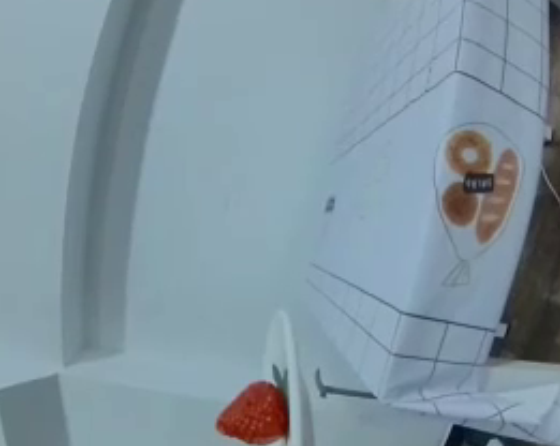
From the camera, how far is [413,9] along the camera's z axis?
54.6 centimetres

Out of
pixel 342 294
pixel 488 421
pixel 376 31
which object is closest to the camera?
pixel 488 421

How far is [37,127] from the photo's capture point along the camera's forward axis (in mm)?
819

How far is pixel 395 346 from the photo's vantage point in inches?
13.56

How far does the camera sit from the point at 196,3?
3.179ft

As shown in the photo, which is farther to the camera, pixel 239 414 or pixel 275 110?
pixel 275 110

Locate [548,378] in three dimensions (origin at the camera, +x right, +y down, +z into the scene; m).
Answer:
(0.441, 0.237, 0.389)

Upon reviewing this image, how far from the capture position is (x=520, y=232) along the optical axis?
355mm

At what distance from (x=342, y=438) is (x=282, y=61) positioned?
125.0cm

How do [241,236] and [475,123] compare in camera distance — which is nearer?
[475,123]

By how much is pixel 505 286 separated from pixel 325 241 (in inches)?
19.95

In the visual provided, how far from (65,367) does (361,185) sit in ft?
3.300

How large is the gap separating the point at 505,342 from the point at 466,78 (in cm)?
103.1

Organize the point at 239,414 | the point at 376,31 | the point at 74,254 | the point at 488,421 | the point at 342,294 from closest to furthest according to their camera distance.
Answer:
the point at 239,414, the point at 488,421, the point at 342,294, the point at 376,31, the point at 74,254

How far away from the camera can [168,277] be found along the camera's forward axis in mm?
1014

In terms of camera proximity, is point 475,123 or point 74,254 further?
point 74,254

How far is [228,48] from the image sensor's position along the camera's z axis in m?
0.987

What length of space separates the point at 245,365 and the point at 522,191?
38.64 inches

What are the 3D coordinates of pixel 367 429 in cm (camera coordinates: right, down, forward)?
(29.8, 69.7, 93.1)

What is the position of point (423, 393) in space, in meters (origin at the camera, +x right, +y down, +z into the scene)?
(0.178, 0.206, 0.339)

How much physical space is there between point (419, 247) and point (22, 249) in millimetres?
1036

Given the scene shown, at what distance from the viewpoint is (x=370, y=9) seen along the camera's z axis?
3.318 ft

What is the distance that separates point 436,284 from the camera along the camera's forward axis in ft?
1.124
